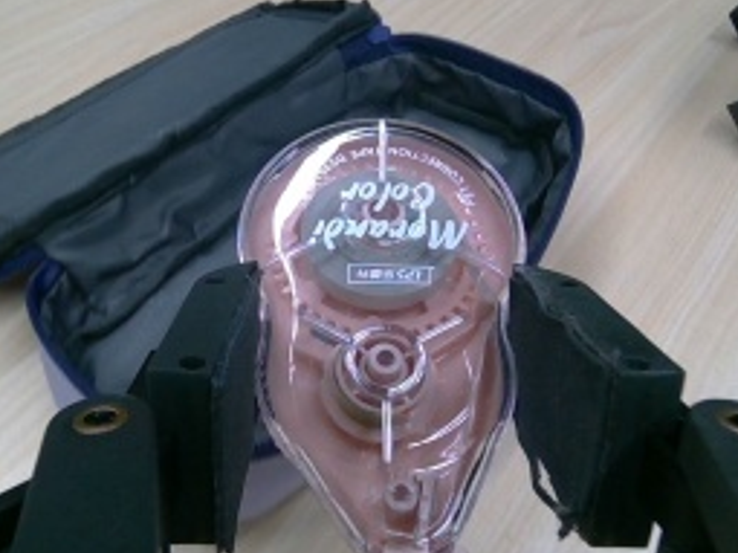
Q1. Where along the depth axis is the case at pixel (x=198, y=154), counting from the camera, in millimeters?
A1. 250 mm from the camera.

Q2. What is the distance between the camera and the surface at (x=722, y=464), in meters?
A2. 0.063 m from the camera.

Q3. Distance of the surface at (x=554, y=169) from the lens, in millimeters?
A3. 266 mm from the camera.

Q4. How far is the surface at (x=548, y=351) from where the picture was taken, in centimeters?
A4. It's 9.0 cm away.

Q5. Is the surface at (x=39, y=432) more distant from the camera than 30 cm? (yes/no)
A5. no

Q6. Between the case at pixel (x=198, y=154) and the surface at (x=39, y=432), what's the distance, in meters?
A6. Just about 0.119 m.

